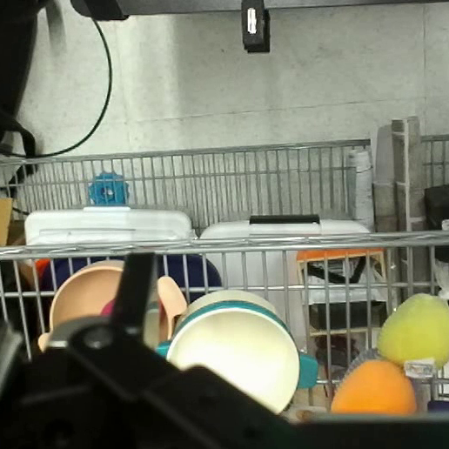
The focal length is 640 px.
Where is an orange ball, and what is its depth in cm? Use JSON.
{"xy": [377, 388], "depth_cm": 53.7}
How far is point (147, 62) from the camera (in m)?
1.308
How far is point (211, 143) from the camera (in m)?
1.330
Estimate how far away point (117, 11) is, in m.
0.556
